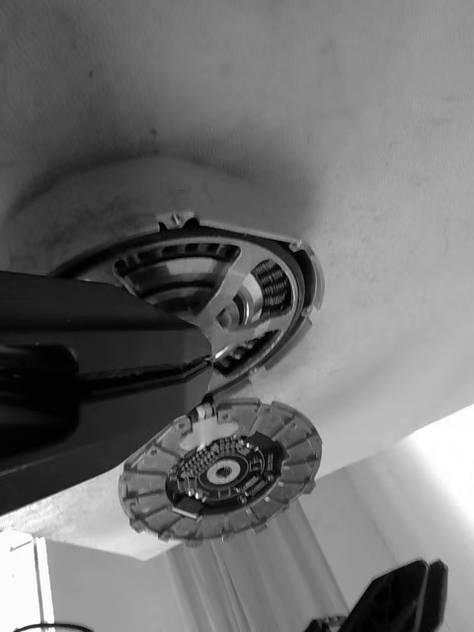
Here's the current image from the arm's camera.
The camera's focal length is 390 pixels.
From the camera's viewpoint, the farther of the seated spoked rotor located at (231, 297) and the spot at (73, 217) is the seated spoked rotor located at (231, 297).
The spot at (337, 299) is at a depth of 0.200 m.
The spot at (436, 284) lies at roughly 0.229 m from the camera.
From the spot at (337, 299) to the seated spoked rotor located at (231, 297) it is 0.098 m.
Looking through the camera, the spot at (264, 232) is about 0.101 m away.
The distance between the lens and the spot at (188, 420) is 0.147 m.
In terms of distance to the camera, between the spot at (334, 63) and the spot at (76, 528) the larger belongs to the spot at (76, 528).
